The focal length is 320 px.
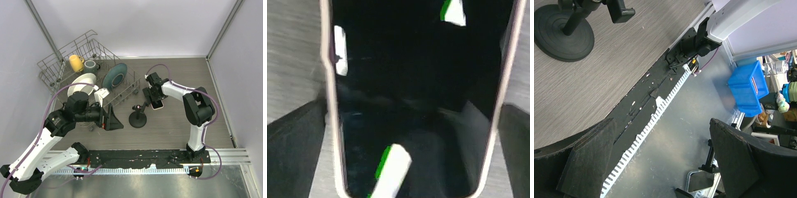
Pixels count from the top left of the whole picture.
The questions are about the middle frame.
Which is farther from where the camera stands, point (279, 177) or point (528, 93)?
point (528, 93)

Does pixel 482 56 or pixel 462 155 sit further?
pixel 462 155

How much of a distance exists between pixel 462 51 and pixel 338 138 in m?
0.069

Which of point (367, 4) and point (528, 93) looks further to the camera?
point (528, 93)

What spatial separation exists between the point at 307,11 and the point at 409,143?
75 millimetres

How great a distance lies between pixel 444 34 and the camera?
0.126 m

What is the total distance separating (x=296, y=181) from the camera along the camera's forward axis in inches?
4.80

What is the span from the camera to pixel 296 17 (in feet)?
0.425

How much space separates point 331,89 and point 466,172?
8.1 cm

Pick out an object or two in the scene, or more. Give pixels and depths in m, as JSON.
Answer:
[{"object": "phone", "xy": [426, 40], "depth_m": 0.127}]

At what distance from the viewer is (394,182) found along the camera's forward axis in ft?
0.552

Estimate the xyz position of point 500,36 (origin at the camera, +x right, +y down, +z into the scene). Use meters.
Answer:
(0.042, -0.025, 0.128)

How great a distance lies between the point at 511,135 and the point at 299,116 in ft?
0.272

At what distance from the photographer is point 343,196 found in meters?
0.172

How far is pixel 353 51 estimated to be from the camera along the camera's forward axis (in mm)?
130

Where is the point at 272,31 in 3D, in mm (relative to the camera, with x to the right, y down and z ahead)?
(-52, -28, 133)

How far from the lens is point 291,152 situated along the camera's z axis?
116mm

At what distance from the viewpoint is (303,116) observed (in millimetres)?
129
